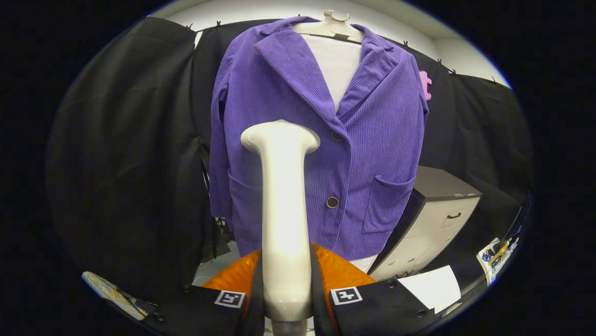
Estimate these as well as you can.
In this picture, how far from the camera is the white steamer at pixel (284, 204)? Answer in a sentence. The white steamer at pixel (284, 204) lies at roughly 12.6 centimetres from the camera.
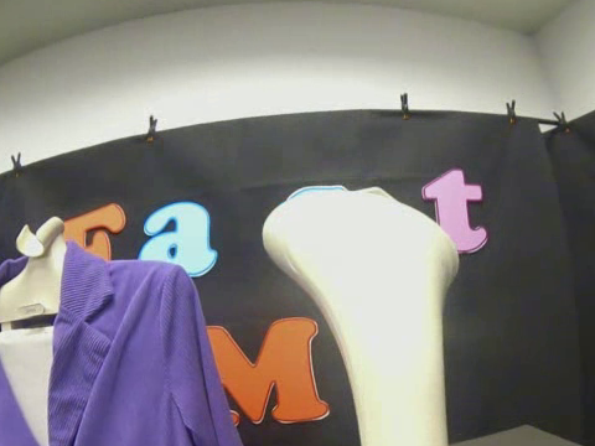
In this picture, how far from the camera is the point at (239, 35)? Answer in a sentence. The point at (239, 35) lies at roughly 238.8 centimetres from the camera.
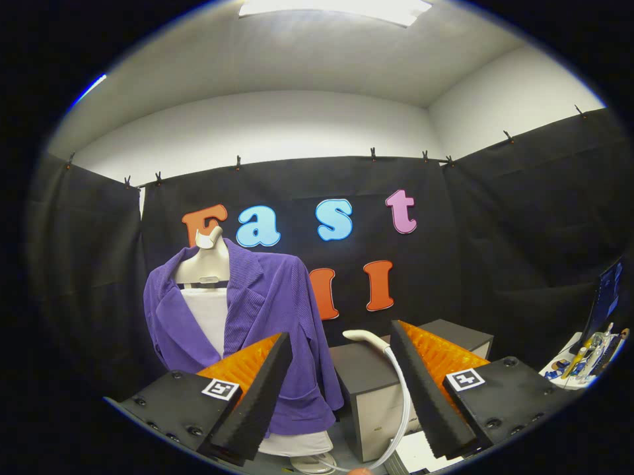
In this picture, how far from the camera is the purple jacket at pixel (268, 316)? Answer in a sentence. The purple jacket at pixel (268, 316) lies at roughly 47.5 centimetres from the camera.
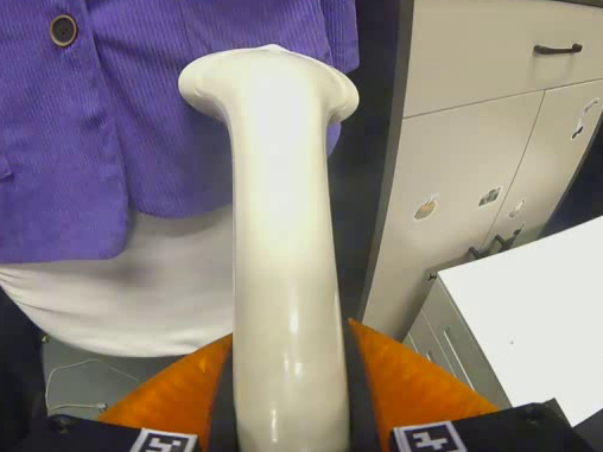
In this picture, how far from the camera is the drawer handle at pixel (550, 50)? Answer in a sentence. The drawer handle at pixel (550, 50) lies at roughly 38.9 centimetres from the camera.
